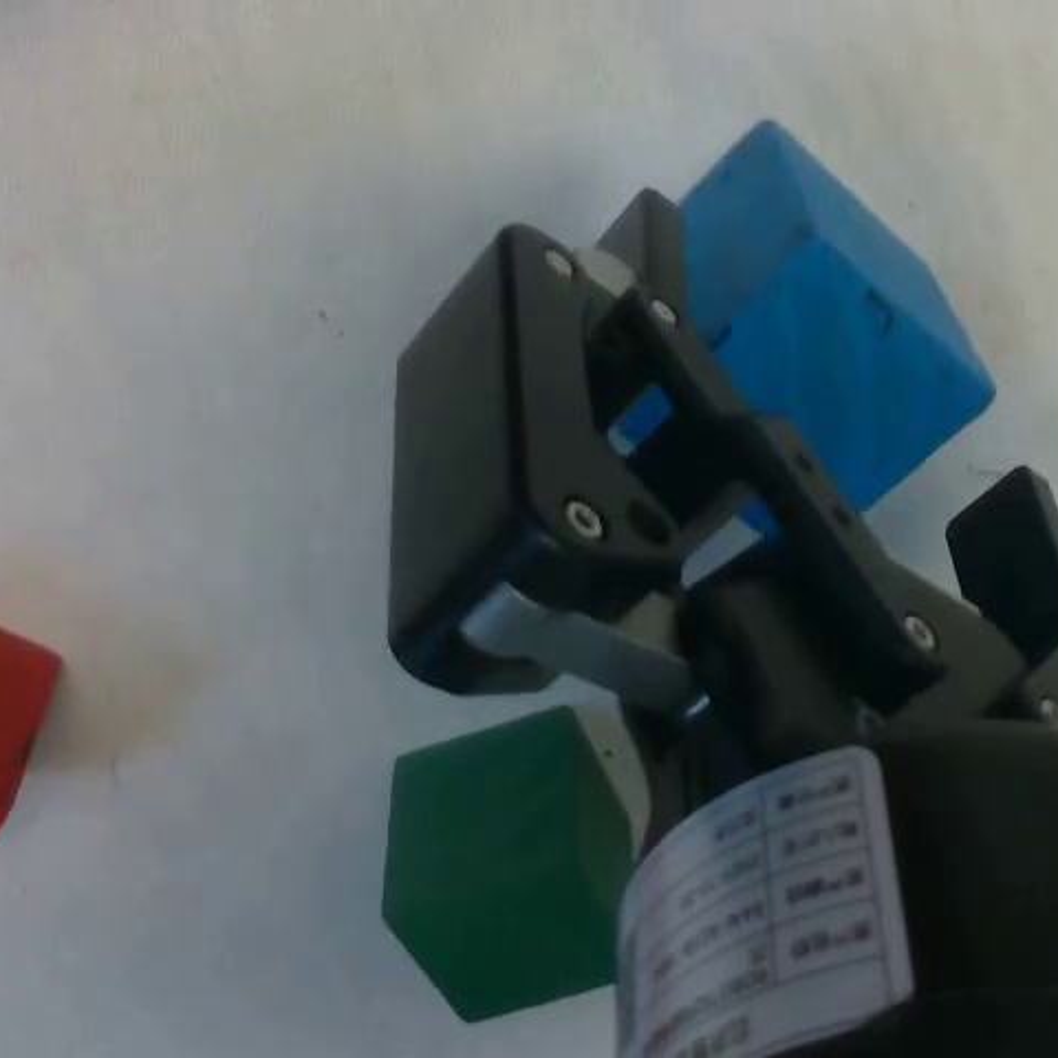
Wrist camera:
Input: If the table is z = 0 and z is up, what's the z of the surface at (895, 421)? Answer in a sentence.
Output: It's 0.050 metres up.
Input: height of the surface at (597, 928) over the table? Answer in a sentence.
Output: Its height is 0.050 metres.
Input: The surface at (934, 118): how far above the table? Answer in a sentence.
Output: Its height is 0.000 metres.
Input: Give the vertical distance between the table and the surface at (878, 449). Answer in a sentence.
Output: It's 0.050 metres up.
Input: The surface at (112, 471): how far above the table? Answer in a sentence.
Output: Its height is 0.000 metres.
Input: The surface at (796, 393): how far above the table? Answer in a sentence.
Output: Its height is 0.050 metres.
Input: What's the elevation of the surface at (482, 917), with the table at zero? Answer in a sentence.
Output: Its height is 0.050 metres.
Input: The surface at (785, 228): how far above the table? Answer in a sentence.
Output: It's 0.040 metres up.
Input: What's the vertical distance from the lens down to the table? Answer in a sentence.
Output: The camera is at 0.242 metres.
